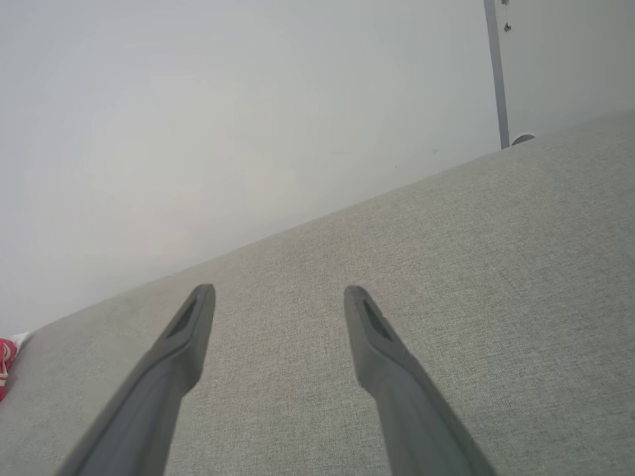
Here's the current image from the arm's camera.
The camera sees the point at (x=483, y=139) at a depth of 57 centimeters.
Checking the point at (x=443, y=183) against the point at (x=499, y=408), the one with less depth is the point at (x=499, y=408).
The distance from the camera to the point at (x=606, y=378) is 18 centimeters.
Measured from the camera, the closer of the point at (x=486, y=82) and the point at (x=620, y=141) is the point at (x=620, y=141).
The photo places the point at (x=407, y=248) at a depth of 30 centimeters.
